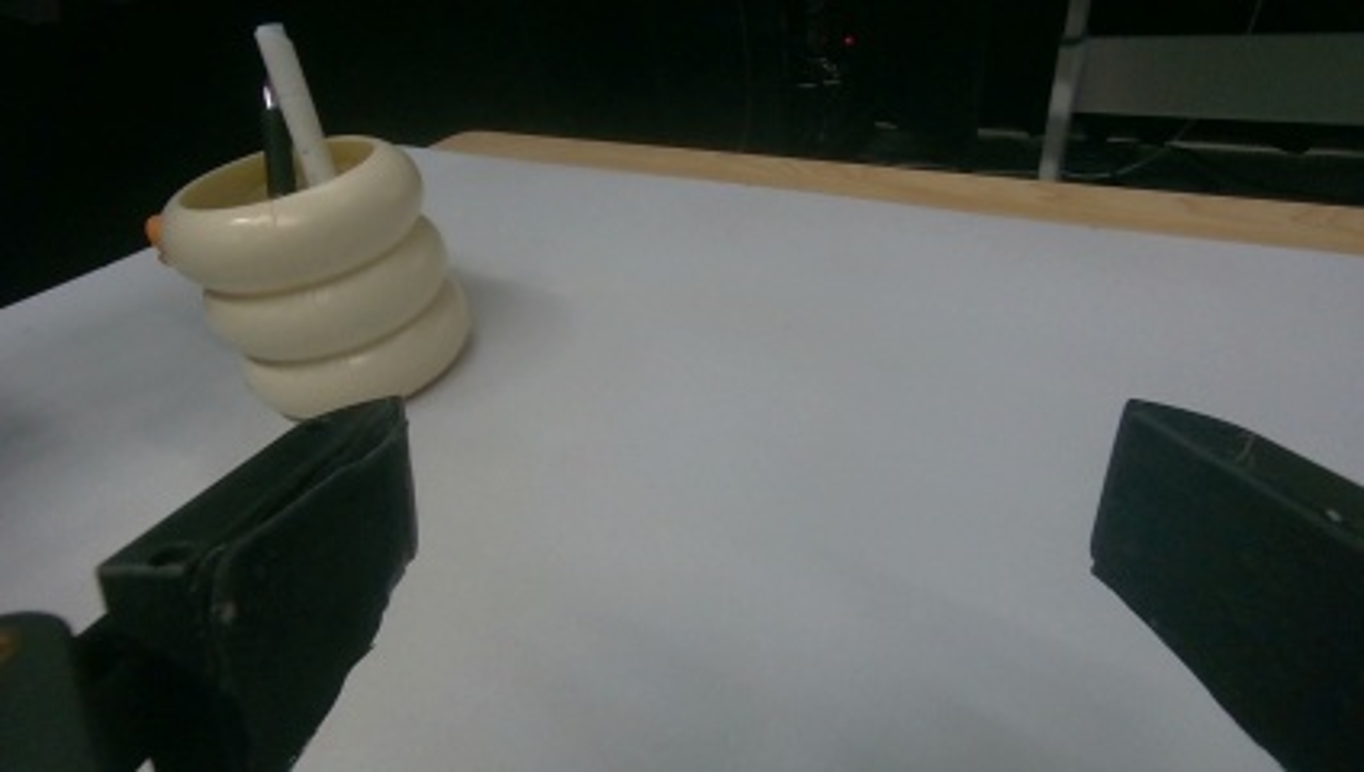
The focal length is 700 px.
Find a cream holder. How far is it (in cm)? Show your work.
Pixel: (332, 297)
Edges: (210, 319), (436, 235)
Size in the image = √((436 - 210)² + (319 - 235)²) = 241 px
Actual size ≈ 9.5 cm
Distance = focal length · actual size / size in the image = 700 · 9.5 / 241 = 27.6 cm
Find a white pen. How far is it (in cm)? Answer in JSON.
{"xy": [278, 46], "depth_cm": 29.1}
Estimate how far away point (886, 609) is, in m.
0.201
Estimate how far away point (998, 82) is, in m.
1.626
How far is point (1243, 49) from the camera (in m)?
1.265
